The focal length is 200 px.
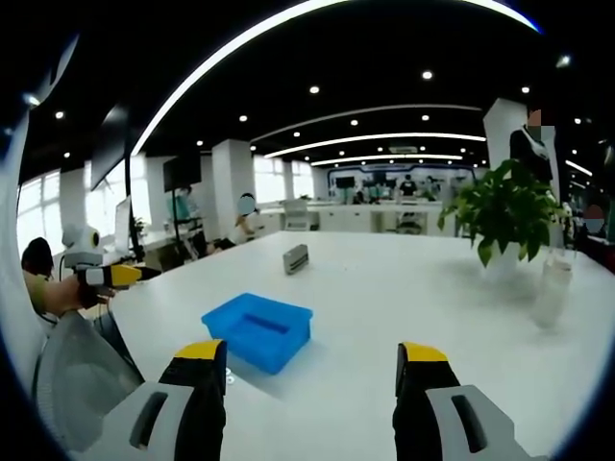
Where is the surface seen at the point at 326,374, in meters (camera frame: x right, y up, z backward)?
(0.023, -0.181, -0.247)

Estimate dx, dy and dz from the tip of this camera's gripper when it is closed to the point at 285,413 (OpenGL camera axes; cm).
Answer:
(-3.3, -14.0, -5.7)

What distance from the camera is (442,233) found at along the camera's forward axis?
7.172 ft

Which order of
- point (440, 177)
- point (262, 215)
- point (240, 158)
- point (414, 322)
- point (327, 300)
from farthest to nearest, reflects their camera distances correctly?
1. point (440, 177)
2. point (240, 158)
3. point (262, 215)
4. point (327, 300)
5. point (414, 322)

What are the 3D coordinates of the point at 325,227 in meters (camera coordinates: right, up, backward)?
(0.225, 0.282, -2.990)

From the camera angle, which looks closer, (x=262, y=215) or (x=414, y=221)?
(x=262, y=215)

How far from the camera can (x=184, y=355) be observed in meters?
0.108

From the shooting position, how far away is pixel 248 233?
2.509 m

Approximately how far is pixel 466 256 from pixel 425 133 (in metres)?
4.585

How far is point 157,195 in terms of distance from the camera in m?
3.416

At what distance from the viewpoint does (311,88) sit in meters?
2.182

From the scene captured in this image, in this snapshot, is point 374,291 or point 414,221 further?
point 414,221

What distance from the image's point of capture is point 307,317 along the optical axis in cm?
30.5

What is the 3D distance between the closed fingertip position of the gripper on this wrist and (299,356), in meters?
0.198

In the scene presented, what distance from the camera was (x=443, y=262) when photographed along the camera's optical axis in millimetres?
593

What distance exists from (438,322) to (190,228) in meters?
2.565

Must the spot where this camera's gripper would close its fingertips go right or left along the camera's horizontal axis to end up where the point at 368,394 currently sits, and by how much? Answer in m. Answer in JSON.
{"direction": "right", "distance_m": 0.070}

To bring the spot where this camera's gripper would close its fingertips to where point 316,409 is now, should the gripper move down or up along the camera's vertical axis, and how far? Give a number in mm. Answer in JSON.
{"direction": "down", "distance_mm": 136}

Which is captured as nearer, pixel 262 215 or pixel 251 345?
pixel 251 345

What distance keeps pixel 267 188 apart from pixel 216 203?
1762 mm

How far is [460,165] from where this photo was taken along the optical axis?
4141 millimetres

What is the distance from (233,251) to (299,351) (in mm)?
798

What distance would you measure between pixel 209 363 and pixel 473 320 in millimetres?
436

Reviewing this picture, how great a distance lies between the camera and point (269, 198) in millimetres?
5632

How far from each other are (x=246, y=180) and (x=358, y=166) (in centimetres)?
326.2

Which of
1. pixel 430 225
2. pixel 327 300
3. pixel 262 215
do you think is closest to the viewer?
pixel 327 300

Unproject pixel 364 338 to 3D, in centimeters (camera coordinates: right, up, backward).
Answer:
(9.3, -15.8, -31.4)
